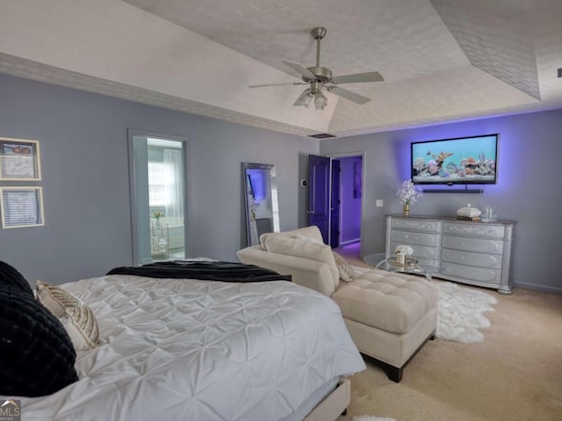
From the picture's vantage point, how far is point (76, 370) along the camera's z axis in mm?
1077

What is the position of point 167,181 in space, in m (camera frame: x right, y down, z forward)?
(-2.16, -0.54, 5.45)

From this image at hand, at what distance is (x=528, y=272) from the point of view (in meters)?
4.24

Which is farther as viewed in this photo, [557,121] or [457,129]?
[457,129]

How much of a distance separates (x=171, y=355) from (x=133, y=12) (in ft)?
9.21

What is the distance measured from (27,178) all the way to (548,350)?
513cm

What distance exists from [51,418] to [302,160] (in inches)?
217

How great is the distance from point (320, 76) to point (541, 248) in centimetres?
401

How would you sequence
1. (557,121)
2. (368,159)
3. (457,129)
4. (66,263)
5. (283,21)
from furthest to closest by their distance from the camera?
(368,159) > (457,129) > (557,121) > (66,263) > (283,21)

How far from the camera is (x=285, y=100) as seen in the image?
4433 mm

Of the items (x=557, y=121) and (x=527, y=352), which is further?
(x=557, y=121)

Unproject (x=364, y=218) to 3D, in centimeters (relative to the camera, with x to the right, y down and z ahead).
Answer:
(168, 16, 587)

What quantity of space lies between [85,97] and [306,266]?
9.85 ft

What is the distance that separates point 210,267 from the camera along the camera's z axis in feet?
7.63

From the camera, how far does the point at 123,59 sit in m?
2.80

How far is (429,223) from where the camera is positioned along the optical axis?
15.1 feet

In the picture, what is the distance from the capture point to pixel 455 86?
12.9 feet

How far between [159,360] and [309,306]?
0.83 meters

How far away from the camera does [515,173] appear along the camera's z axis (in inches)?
169

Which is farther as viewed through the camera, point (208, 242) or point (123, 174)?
point (208, 242)

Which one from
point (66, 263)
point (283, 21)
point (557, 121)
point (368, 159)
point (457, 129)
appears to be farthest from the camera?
point (368, 159)

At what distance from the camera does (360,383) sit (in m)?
2.16

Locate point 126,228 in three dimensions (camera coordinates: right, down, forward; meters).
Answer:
(-1.91, 0.22, 3.54)
